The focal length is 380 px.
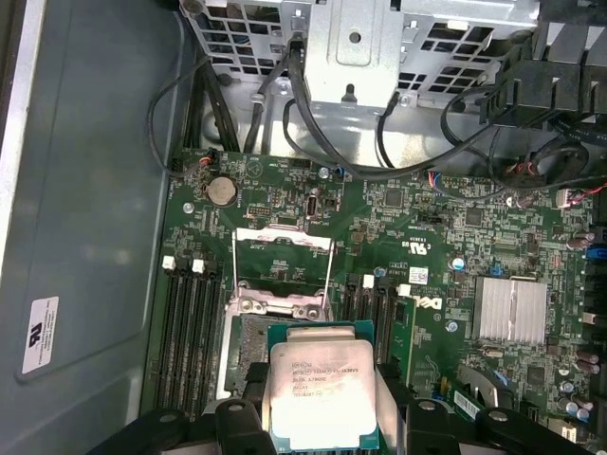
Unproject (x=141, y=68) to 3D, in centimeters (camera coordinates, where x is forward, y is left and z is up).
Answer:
(22.0, 9.4, 9.6)

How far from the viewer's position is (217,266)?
0.850ft

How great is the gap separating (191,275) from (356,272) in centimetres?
11.6

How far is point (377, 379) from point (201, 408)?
0.540ft

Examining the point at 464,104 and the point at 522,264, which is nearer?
the point at 522,264

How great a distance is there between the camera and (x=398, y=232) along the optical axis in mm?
268

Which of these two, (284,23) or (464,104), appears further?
(464,104)

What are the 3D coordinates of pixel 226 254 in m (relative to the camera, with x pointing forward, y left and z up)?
(0.269, 0.054, -0.016)

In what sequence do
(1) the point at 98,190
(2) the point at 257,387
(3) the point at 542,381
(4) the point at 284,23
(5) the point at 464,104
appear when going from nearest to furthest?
(2) the point at 257,387, (1) the point at 98,190, (4) the point at 284,23, (3) the point at 542,381, (5) the point at 464,104

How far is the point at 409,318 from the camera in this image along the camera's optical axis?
233 mm

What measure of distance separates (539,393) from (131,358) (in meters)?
0.278

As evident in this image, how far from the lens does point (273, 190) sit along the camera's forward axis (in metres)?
0.272

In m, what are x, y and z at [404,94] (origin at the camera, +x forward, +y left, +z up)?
(0.287, -0.079, 0.105)

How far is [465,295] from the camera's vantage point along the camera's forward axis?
0.264 metres

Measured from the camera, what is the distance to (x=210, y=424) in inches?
4.24

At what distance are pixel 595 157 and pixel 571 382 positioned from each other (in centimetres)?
16.0

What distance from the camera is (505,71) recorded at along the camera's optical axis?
8.33 inches

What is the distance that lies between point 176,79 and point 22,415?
20.8cm

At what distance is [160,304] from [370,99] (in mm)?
195

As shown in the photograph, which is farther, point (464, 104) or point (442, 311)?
point (464, 104)

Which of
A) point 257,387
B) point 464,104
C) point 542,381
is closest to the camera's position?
point 257,387

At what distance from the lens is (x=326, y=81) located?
0.193 metres

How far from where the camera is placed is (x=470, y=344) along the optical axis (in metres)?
0.261
